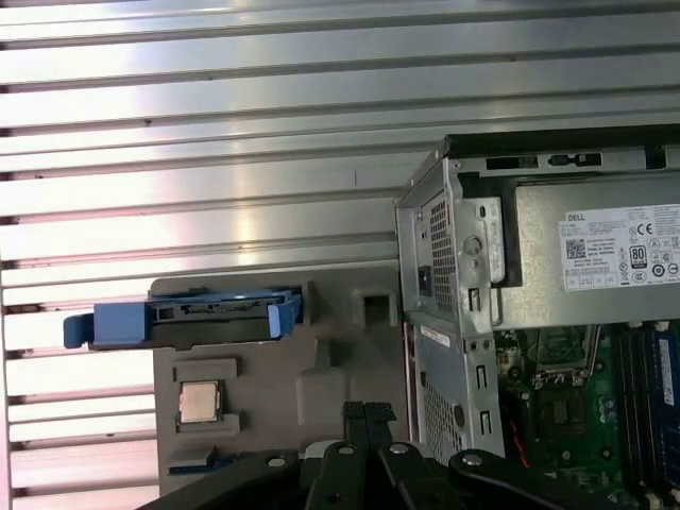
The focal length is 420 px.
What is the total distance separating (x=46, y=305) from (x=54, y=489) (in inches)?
6.39

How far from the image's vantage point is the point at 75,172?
382 mm

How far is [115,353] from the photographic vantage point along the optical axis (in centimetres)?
37.3

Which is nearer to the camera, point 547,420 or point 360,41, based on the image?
point 547,420

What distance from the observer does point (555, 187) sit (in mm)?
224

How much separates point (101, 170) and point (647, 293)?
425mm

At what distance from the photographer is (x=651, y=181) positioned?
0.225 metres

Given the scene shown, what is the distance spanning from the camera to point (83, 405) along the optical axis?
0.371 meters

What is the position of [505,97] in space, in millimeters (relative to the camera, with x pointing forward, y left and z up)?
(391, -157, 152)

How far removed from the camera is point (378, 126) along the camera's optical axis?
1.269 ft

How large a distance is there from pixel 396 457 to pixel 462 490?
0.018 metres

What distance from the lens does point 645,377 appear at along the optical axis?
0.356 m

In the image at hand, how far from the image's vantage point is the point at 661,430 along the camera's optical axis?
13.87 inches

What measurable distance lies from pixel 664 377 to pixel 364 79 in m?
0.364

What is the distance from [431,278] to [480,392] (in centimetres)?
12.6

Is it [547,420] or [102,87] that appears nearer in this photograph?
[547,420]

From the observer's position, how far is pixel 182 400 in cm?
35.5

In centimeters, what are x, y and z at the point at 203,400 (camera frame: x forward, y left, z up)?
(35.5, 11.4, -11.9)

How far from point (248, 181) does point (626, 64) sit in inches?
14.70

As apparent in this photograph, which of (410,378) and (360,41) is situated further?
(360,41)

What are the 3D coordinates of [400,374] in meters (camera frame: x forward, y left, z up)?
(0.371, -0.055, -0.101)
